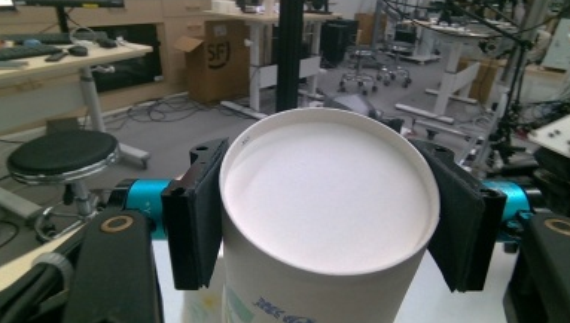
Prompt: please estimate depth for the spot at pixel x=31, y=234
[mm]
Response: 1321 millimeters

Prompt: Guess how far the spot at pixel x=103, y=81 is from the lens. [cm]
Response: 243.2 centimeters

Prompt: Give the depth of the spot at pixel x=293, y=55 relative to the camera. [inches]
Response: 57.6 inches

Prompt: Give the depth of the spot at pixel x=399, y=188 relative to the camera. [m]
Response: 0.092 meters

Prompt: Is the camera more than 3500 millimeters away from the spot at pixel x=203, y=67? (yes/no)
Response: no

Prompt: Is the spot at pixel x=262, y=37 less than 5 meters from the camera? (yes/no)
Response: yes

